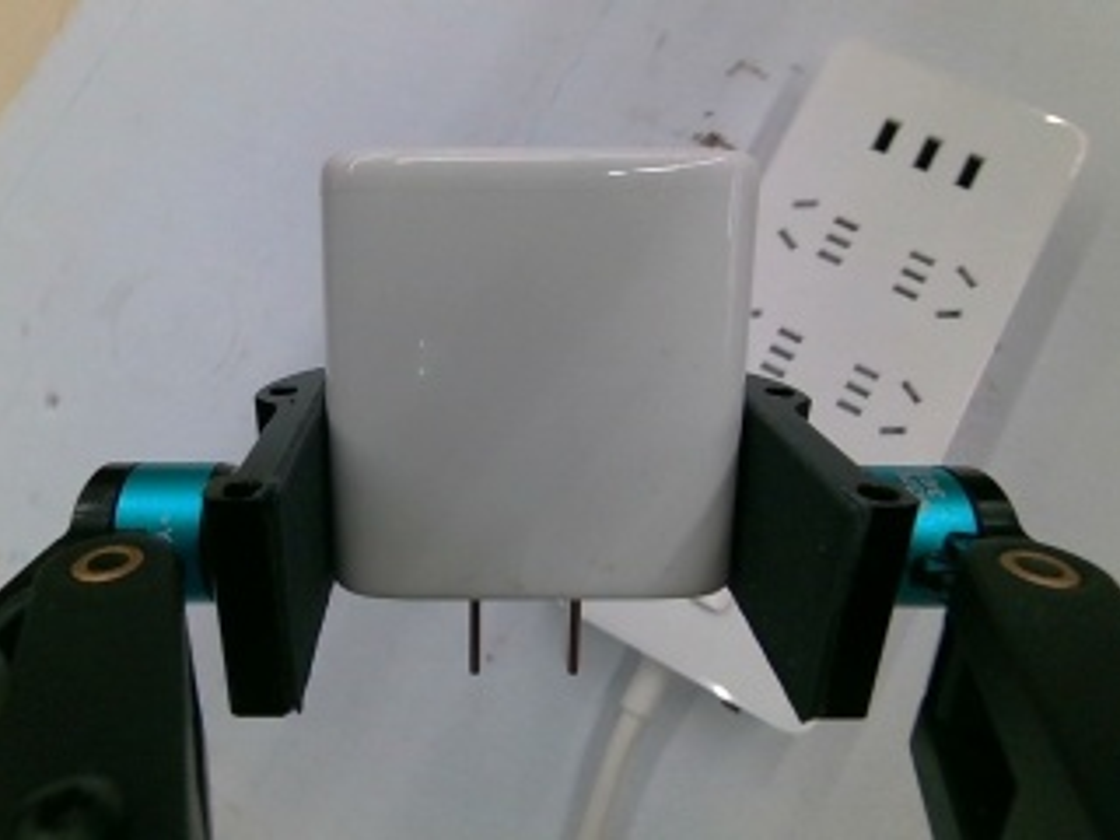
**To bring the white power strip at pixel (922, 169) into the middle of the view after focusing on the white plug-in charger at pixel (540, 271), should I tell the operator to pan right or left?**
Right

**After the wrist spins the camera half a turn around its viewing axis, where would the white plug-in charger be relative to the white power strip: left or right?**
Right

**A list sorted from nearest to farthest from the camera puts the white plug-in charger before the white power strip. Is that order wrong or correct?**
Correct

